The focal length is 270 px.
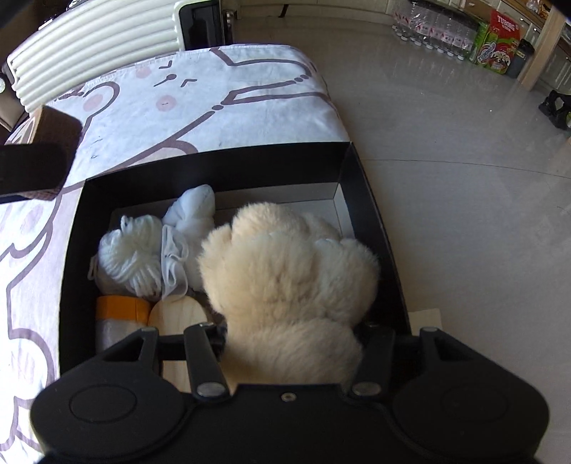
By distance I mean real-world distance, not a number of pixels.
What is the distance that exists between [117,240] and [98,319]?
0.152 ft

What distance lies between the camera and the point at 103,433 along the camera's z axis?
0.033 meters

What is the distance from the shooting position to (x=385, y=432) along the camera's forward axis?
4.1 centimetres

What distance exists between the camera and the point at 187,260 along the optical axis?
12.8 cm

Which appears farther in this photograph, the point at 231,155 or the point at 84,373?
the point at 231,155

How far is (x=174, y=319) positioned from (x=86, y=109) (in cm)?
37.1

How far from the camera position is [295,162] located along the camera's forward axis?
0.557 ft

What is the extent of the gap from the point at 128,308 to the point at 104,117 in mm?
291

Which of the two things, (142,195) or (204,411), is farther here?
(142,195)

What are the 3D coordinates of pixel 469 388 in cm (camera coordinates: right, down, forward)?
(4.4, 3.5, 4.7)

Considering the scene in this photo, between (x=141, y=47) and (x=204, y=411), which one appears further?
(x=141, y=47)

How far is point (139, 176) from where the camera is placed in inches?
5.76

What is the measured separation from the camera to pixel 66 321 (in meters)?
0.095

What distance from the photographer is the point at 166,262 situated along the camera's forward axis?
0.412ft

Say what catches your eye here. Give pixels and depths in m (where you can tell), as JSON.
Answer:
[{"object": "plush paw", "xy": [289, 275]}, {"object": "black box", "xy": [213, 167], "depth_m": 0.159}]

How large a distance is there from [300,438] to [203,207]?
0.129 metres

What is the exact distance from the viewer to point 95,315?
0.118 meters

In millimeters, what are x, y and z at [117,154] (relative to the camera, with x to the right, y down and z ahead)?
(-178, -97, 221)
